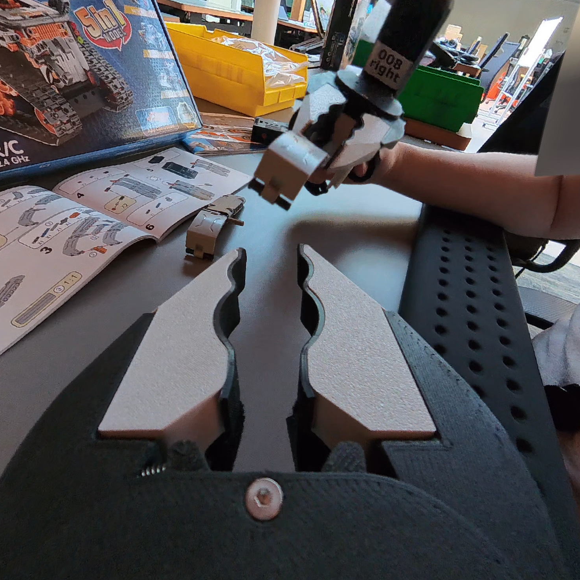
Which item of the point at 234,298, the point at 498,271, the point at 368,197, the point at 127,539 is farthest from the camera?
the point at 368,197

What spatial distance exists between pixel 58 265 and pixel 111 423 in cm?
19.6

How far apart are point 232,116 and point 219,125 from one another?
67mm

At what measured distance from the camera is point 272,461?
0.17m

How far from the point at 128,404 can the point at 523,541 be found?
0.242 feet

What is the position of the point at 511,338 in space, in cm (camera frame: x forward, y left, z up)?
(25.0, -16.6, -3.5)

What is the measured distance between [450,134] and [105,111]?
0.79m

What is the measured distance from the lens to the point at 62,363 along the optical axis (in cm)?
17.4

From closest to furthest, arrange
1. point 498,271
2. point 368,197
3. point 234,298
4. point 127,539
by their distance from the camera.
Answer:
point 127,539 → point 234,298 → point 498,271 → point 368,197

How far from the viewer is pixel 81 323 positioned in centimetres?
19.5

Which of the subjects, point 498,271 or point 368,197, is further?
point 368,197

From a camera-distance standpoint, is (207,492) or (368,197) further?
(368,197)

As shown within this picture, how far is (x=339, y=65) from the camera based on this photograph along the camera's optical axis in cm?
121.0

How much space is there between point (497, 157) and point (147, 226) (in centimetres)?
38.7

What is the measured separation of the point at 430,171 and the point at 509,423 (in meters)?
0.28

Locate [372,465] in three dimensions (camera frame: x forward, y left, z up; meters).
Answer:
(0.067, -0.017, -0.035)

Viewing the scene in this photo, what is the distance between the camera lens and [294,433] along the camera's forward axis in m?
0.18

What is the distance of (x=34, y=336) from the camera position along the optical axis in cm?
18.1

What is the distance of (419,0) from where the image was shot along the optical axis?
24.7 cm

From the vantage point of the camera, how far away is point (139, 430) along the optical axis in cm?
6.4

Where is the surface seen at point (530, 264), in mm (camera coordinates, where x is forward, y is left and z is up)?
(1211, -878, 100)

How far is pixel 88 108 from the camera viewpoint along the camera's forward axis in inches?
11.30
